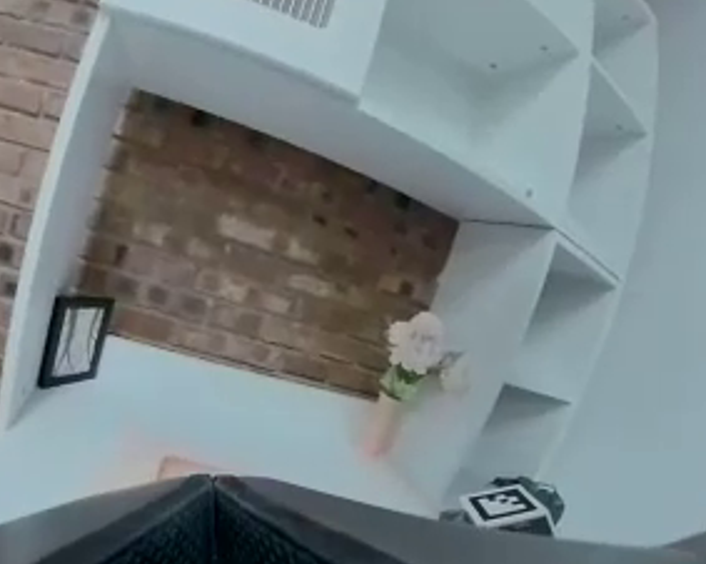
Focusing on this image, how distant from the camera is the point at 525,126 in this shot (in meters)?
0.723

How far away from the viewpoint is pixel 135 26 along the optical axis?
31.1 centimetres

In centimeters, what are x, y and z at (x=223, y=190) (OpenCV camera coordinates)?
(-23.6, -17.6, 67.4)

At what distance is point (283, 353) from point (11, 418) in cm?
54.5

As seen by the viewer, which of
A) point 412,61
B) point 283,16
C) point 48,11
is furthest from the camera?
point 412,61

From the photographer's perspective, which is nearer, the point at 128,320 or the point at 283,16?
the point at 283,16

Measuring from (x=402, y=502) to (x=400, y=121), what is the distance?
0.593 meters

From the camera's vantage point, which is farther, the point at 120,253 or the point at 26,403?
the point at 120,253

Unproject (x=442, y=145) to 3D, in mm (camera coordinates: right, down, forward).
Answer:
(123, -175, 504)

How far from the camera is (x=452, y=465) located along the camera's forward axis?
0.659 metres

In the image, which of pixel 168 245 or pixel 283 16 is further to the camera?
pixel 168 245

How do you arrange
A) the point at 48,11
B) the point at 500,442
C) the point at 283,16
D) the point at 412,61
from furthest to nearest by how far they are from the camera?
the point at 500,442, the point at 412,61, the point at 48,11, the point at 283,16

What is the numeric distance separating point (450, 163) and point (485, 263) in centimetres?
28.3

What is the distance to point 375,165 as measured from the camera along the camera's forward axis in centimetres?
64.8

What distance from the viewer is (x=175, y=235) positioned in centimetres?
64.6

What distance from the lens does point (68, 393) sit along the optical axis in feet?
1.505

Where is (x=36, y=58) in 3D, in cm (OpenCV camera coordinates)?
(-52.9, -42.7, 45.9)

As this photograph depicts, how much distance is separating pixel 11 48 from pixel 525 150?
0.969 meters

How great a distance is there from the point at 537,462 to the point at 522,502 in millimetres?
569

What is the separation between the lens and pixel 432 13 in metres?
0.656

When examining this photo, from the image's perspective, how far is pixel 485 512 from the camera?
0.323 metres

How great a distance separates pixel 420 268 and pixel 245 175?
453mm

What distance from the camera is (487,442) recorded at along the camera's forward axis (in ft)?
3.003
